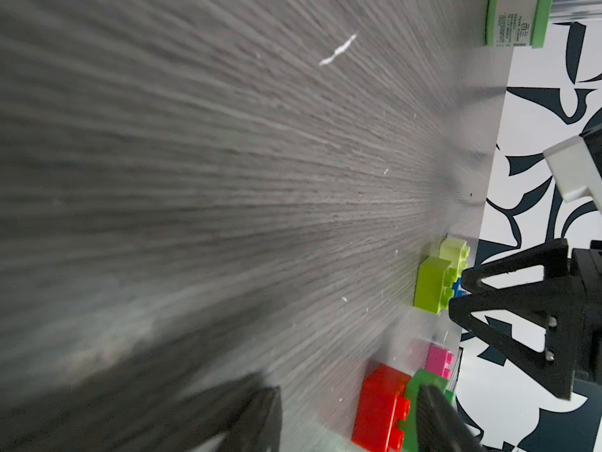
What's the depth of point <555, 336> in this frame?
approximately 17.0 cm
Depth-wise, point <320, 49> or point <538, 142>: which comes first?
point <320, 49>
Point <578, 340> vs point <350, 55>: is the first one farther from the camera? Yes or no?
yes
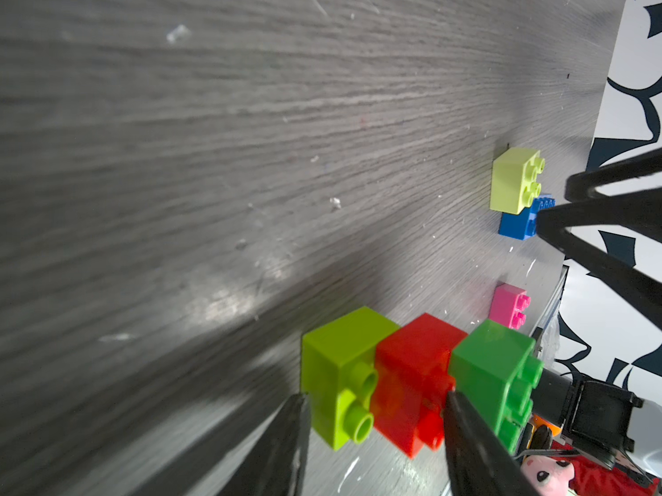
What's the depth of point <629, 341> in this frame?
approximately 51.0 cm
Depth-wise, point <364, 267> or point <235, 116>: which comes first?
point <235, 116>
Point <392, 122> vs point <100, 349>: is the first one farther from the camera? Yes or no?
yes
